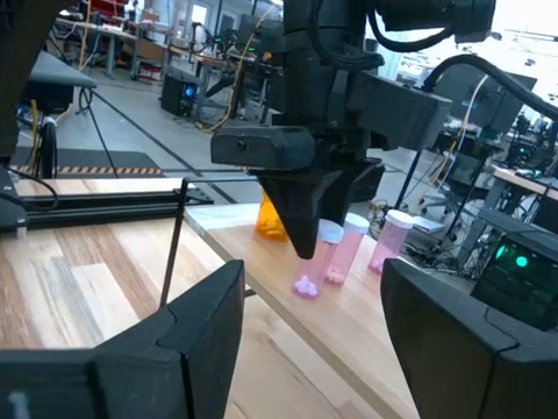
Where the white cap at 398,219 is the reference, is the orange translucent bottle at 269,226 right or left of it in the photo?
=> Left.
which way from the gripper is the pink medicine bottle at 357,225 in the image, left or right?
=> Right.
i'm wondering: would 0.1 metres forward leave the fingertips short of the pink medicine bottle at 357,225?
=> Yes.
